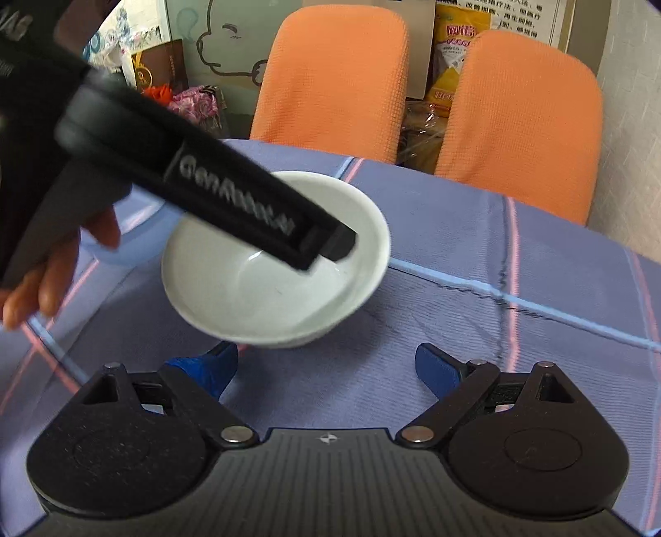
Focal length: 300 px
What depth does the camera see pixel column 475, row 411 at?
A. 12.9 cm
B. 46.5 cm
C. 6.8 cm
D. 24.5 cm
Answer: C.
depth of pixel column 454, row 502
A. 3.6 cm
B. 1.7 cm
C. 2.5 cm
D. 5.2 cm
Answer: A.
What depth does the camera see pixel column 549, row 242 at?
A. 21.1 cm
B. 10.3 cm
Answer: A.
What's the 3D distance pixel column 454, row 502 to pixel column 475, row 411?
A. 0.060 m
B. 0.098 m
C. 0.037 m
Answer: C.
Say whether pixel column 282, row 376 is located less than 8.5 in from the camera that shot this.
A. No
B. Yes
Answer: B.
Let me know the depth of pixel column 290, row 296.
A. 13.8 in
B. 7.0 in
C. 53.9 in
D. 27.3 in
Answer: B.
